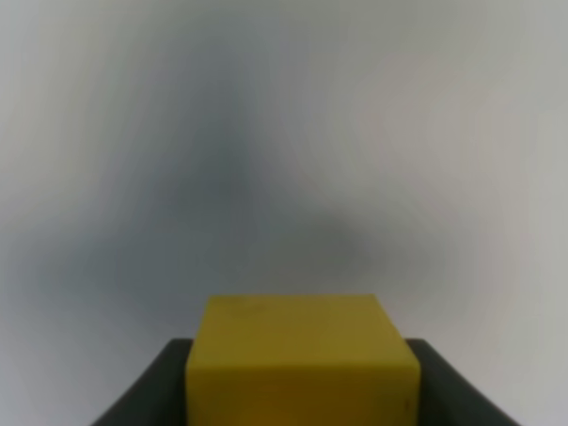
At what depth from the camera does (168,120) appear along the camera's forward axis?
0.526 feet

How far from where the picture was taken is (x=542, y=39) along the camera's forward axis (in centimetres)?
15.5

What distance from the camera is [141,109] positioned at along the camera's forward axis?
6.29 inches

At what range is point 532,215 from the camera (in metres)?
0.165

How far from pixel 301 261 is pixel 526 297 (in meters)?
0.066

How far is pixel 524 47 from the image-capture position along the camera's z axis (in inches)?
6.14

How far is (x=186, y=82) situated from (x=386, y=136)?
0.058m

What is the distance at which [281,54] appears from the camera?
158 millimetres

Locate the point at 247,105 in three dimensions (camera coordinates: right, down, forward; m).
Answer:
(-0.010, -0.030, 0.160)

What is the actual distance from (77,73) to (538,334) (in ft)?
0.498

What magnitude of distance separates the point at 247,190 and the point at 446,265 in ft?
0.203

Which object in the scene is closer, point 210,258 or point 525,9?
point 525,9

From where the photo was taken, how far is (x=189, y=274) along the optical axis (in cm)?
17.5

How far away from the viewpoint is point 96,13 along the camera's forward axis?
15.5 cm

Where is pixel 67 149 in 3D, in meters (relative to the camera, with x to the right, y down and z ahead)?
(-0.061, -0.018, 0.161)

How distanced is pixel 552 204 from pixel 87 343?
14.1 centimetres

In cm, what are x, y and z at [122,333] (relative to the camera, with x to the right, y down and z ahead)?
(-4.8, 3.6, 17.1)

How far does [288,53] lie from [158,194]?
5.4 cm

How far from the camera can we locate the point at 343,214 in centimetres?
16.5
